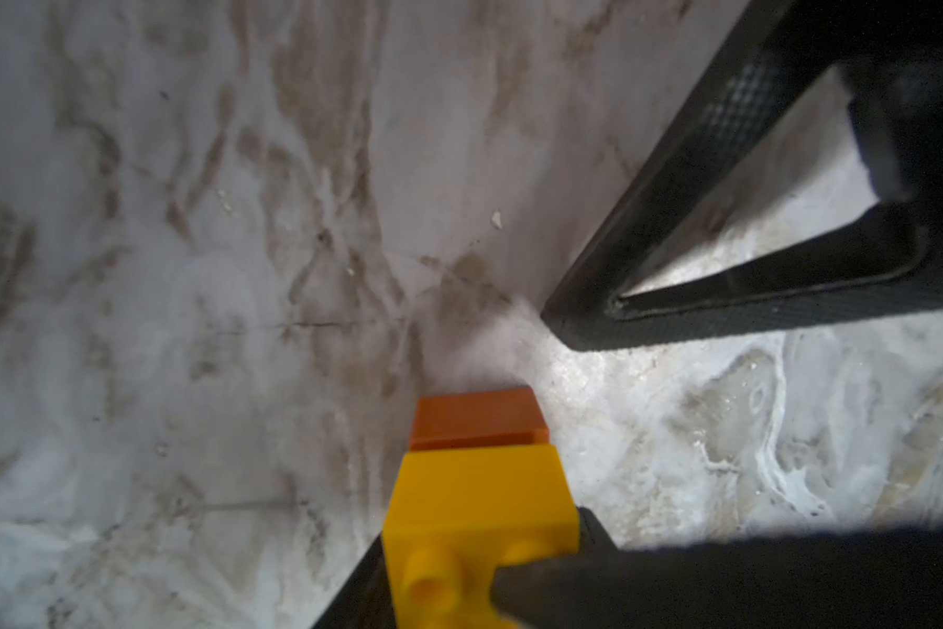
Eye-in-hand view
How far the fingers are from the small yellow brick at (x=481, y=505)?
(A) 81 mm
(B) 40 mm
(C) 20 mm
B
